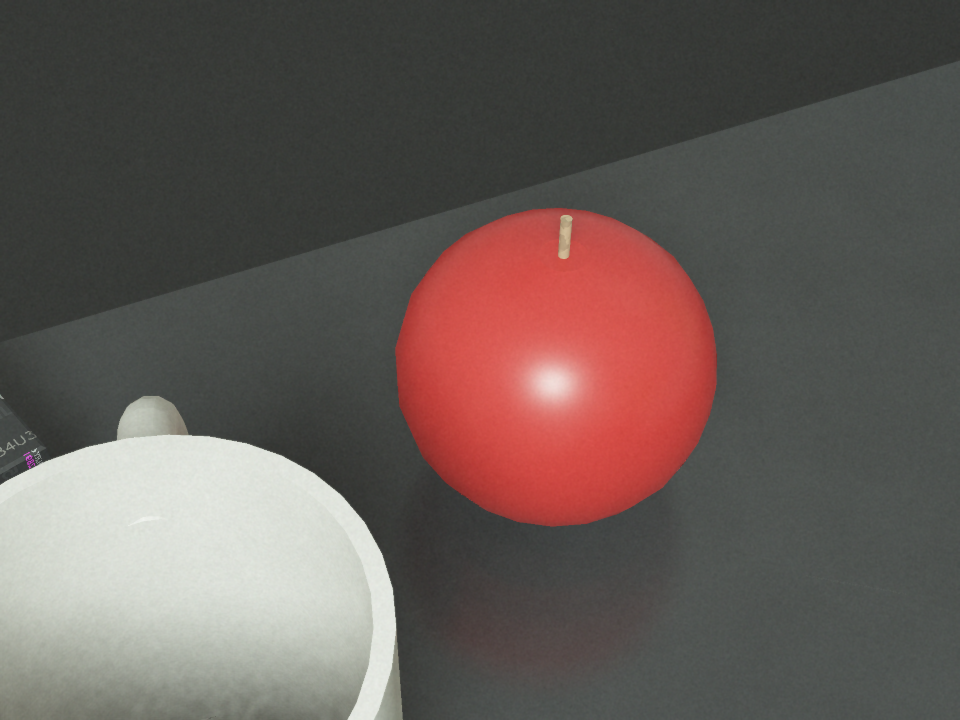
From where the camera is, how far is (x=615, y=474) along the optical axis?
0.27m

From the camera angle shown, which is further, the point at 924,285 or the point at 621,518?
the point at 924,285

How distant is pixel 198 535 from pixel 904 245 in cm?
25.8

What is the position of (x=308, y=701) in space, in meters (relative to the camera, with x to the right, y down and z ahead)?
(-0.032, 0.064, 0.232)

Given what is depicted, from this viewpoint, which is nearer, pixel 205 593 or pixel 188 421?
pixel 205 593

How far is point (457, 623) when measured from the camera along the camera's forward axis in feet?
0.93

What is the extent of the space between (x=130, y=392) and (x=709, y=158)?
0.659ft

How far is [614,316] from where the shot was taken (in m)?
0.26

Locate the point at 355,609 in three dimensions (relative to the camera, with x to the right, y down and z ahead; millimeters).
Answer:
(-19, 38, 188)

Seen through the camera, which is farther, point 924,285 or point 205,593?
point 924,285

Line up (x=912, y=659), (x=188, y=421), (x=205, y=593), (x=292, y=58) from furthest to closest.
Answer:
(x=292, y=58), (x=188, y=421), (x=912, y=659), (x=205, y=593)

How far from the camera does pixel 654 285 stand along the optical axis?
10.52 inches

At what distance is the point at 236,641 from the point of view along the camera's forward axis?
0.731 ft

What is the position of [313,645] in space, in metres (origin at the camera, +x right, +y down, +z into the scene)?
(-0.029, 0.050, 0.214)

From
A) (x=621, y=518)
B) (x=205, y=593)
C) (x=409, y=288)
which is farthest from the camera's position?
(x=409, y=288)

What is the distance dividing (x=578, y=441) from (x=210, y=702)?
9.0cm

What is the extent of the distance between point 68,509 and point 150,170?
146.0 centimetres

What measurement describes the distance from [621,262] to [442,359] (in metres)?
0.04

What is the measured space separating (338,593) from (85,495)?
41 millimetres

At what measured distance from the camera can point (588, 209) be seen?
0.39m

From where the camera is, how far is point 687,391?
0.27 metres

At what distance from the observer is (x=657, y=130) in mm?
1649

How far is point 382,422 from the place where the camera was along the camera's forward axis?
0.33 m
